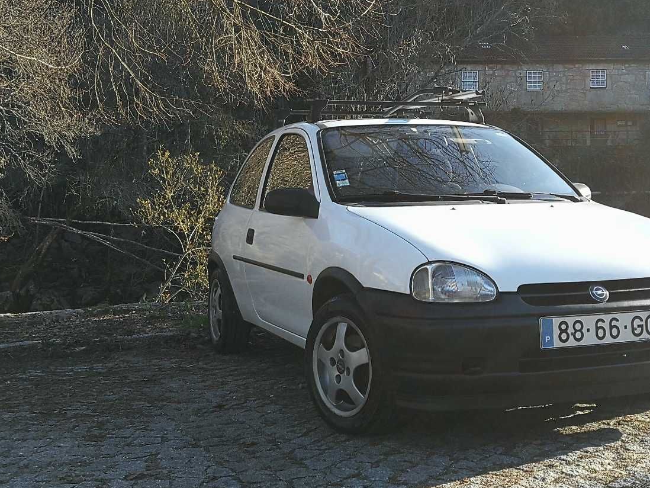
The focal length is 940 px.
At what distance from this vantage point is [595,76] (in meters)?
48.8

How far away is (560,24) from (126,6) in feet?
144

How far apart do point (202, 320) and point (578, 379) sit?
5.00m

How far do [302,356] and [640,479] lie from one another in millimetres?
3460

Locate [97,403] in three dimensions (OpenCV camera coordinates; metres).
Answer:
(-1.39, 0.97, 5.96)

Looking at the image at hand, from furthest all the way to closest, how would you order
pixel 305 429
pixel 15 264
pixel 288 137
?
pixel 15 264 > pixel 288 137 > pixel 305 429

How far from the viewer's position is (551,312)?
4271 mm

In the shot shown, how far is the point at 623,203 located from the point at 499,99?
292 inches

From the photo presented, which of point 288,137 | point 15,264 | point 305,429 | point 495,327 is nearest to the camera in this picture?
point 495,327

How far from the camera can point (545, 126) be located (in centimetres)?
3907

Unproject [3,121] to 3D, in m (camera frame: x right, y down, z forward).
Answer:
(-6.72, -2.58, 20.03)

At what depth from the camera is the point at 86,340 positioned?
8.37 m

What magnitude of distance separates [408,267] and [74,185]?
20447 millimetres

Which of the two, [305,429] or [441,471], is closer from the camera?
[441,471]

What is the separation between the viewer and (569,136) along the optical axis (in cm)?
3893

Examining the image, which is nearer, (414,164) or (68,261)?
(414,164)

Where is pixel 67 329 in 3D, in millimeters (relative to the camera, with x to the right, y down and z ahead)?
(-2366, 779, 8933)

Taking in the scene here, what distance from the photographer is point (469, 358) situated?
13.9ft

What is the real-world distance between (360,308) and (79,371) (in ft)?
10.6

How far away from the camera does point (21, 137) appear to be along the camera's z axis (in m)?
20.9

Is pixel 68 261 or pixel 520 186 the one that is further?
pixel 68 261

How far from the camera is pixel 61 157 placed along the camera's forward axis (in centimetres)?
2323

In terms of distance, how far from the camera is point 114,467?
4.55m
